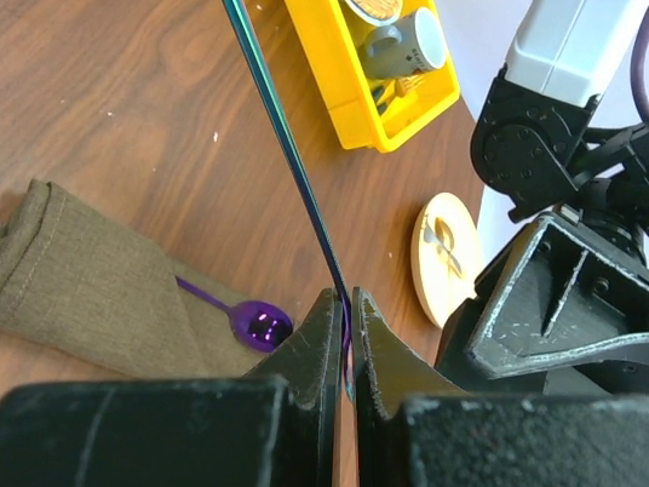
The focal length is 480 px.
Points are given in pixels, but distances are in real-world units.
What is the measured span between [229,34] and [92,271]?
0.826 ft

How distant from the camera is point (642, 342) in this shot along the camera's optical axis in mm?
183

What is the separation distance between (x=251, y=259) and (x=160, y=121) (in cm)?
13.2

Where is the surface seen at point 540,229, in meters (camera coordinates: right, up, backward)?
(0.093, 0.006, -0.199)

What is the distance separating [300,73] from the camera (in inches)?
19.54

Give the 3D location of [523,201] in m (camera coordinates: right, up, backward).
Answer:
(0.120, 0.025, -0.279)

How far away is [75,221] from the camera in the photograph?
0.930 feet

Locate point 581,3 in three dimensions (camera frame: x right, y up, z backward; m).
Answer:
(0.131, 0.123, -0.234)

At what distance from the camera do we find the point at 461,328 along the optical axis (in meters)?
0.217

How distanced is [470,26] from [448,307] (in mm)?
446

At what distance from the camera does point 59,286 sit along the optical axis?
0.273m

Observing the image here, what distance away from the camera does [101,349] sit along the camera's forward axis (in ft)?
0.945

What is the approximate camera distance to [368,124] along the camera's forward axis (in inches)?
18.99

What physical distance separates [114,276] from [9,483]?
0.288 meters

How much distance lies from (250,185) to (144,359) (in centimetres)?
17.8

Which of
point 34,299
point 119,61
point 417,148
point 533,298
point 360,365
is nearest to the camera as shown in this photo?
point 360,365

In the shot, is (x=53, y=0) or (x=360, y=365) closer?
(x=360, y=365)

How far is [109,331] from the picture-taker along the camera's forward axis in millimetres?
292

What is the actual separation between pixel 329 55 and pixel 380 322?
1.367 ft

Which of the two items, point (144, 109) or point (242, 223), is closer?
point (144, 109)

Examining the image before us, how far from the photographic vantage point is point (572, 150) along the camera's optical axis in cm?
25.5

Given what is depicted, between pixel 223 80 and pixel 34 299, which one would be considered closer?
pixel 34 299

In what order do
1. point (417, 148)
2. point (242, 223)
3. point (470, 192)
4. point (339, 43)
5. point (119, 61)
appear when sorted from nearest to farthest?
point (119, 61) < point (242, 223) < point (339, 43) < point (417, 148) < point (470, 192)
